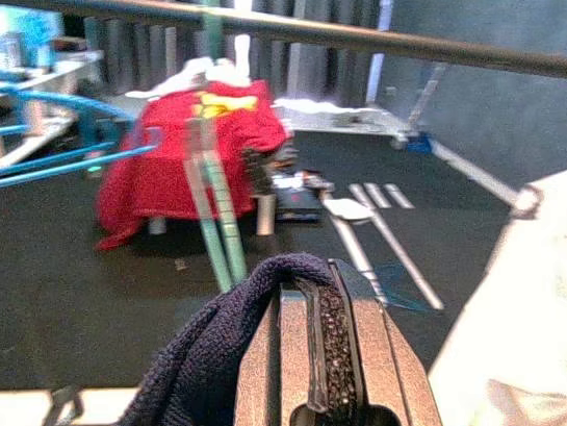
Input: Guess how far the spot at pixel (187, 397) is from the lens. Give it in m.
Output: 0.098 m
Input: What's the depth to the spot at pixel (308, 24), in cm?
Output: 35.7 cm
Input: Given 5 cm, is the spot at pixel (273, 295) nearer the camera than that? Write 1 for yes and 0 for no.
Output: 0
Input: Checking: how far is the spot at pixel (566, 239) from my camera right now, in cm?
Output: 49.9 cm
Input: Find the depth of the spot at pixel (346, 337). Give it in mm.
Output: 77 mm
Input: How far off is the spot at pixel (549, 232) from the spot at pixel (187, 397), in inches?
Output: 21.3 in
